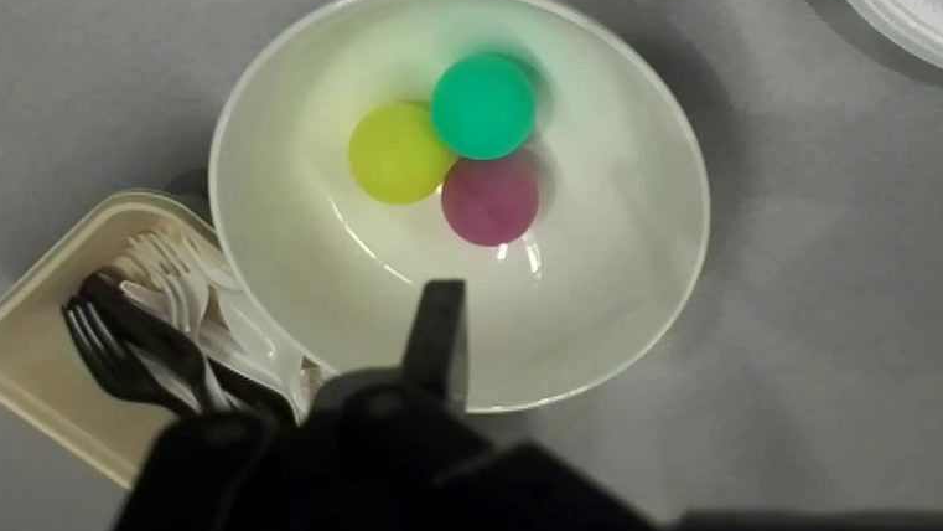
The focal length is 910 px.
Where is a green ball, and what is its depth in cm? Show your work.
Position in the image: (481, 108)
Opposite edges: (430, 107), (534, 107)
Apparent size = 534 - 430 = 104 px
True size ≈ 3.9 cm
Depth = focal length × true size / apparent size = 910 × 3.9 / 104 = 34.1 cm
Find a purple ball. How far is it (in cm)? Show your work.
Position in the image: (492, 186)
Opposite edges: (443, 208), (538, 192)
Apparent size = √((538 - 443)² + (208 - 192)²) = 96 px
True size ≈ 3.9 cm
Depth = focal length × true size / apparent size = 910 × 3.9 / 96 = 37.0 cm
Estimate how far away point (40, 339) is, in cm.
41.6
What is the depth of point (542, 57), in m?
0.35
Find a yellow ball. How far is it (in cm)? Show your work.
Position in the image: (398, 151)
Opposite edges: (373, 112), (422, 198)
Apparent size = √((422 - 373)² + (198 - 112)²) = 99 px
True size ≈ 3.9 cm
Depth = focal length × true size / apparent size = 910 × 3.9 / 99 = 35.8 cm
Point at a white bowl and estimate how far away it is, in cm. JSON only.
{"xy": [580, 288], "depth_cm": 37.7}
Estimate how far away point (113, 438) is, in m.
0.43
